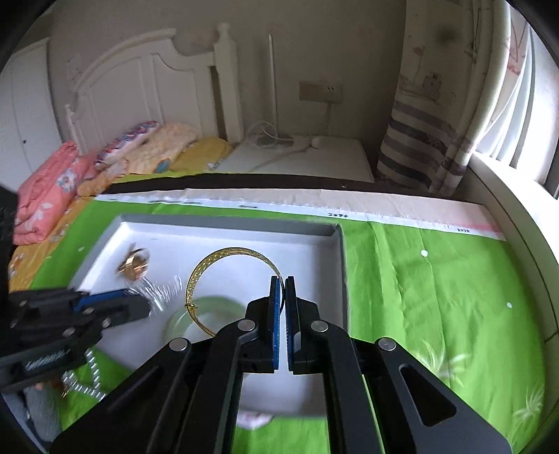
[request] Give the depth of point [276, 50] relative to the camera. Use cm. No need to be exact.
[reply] 64 centimeters
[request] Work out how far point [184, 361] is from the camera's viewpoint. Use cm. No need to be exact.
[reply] 6 centimeters
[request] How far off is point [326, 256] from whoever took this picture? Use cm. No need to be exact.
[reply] 21 centimeters
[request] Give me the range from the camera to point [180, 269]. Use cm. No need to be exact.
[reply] 21 centimeters
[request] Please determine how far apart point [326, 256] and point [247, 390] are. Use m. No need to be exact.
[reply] 0.14 meters
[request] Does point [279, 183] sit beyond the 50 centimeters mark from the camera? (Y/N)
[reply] N
